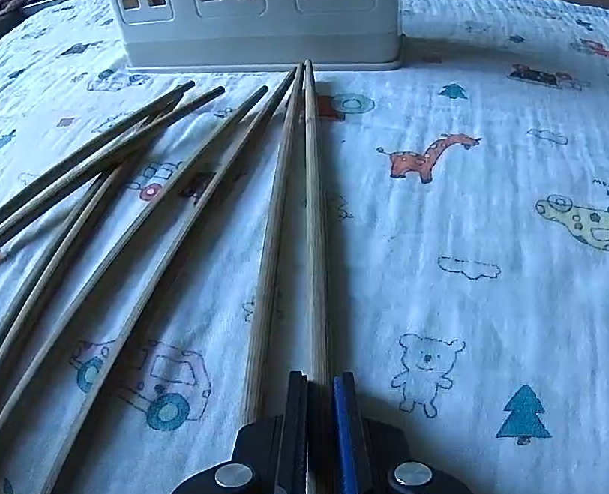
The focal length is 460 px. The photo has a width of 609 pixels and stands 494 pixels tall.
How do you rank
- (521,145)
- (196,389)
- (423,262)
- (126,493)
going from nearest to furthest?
1. (126,493)
2. (196,389)
3. (423,262)
4. (521,145)

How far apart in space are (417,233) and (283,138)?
0.255 feet

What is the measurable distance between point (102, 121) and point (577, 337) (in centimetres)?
26.0

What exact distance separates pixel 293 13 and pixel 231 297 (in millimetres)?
176

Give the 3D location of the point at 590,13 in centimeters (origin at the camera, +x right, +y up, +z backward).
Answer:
(27.6, 23.3, -34.5)

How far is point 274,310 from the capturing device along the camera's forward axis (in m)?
0.149

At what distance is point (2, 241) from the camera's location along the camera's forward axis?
183 mm

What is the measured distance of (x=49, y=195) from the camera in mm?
192

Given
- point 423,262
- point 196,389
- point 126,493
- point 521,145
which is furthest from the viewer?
point 521,145

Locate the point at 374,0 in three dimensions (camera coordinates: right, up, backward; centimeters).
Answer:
(3.8, 13.8, -23.0)

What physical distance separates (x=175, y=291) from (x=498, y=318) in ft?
0.362

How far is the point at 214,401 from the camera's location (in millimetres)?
130

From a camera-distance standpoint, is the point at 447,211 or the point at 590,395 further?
the point at 447,211

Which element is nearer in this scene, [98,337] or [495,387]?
[495,387]

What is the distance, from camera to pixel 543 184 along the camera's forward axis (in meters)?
0.181

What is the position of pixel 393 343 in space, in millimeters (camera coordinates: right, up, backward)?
(27, -29, -137)

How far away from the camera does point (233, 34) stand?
0.259m

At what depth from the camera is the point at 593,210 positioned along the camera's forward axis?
0.169 meters

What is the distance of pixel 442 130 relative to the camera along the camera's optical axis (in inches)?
8.32

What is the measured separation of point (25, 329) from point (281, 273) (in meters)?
0.101

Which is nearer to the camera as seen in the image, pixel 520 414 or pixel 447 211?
pixel 520 414

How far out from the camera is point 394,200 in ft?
0.587

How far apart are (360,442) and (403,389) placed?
0.138 feet
